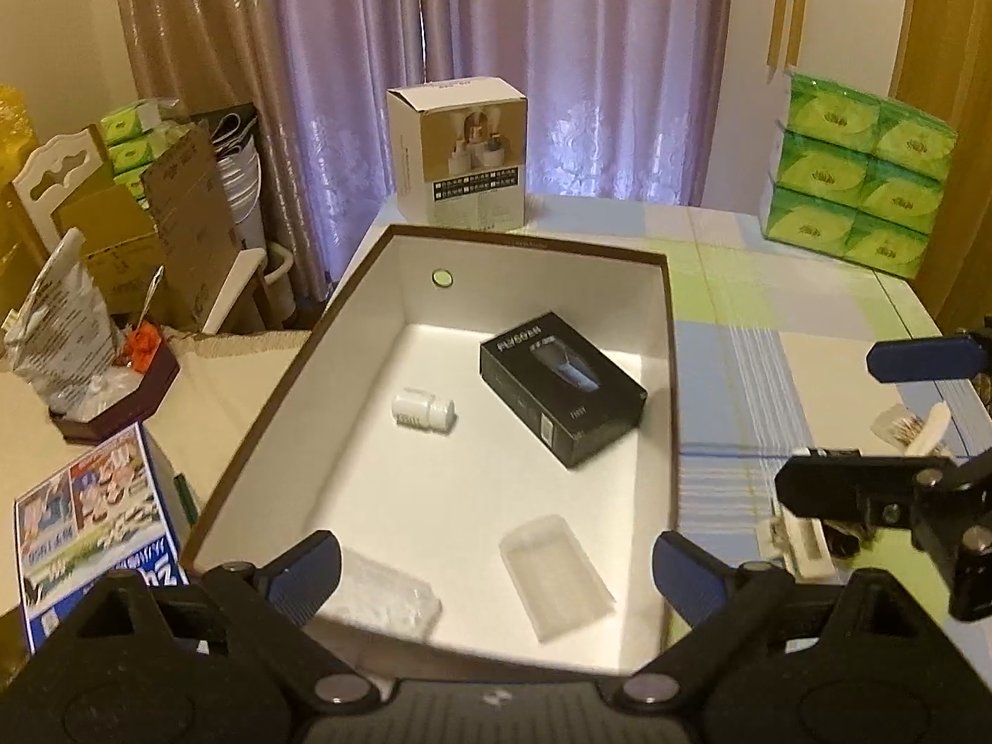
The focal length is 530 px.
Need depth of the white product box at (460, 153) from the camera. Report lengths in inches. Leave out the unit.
19.5
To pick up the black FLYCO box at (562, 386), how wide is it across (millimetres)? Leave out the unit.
82
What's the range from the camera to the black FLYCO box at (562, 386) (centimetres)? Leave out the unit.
38.9
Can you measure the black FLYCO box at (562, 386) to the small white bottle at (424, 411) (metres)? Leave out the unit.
0.106
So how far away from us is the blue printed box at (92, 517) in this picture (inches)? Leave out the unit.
16.1
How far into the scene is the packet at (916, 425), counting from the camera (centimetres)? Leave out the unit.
38.7
